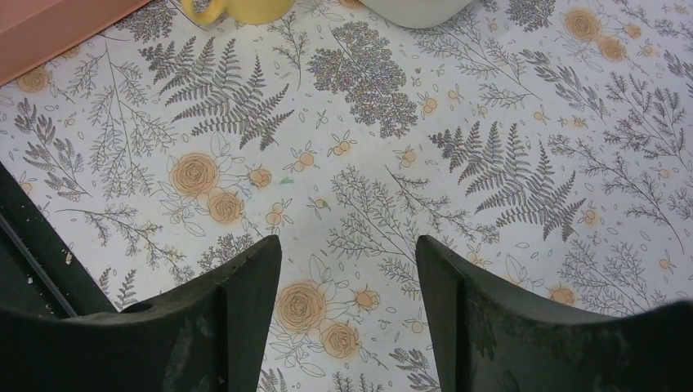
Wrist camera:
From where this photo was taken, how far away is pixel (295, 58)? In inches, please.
13.5 in, roughly.
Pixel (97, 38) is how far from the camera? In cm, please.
Approximately 33.1 cm.
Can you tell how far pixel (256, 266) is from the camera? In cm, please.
I'd estimate 11.2 cm.
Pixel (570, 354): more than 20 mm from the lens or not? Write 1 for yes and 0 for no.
1
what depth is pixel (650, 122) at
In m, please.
Pixel (650, 122) sits about 0.356 m away.
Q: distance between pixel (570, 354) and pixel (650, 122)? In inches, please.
Around 16.7 in, point to point.
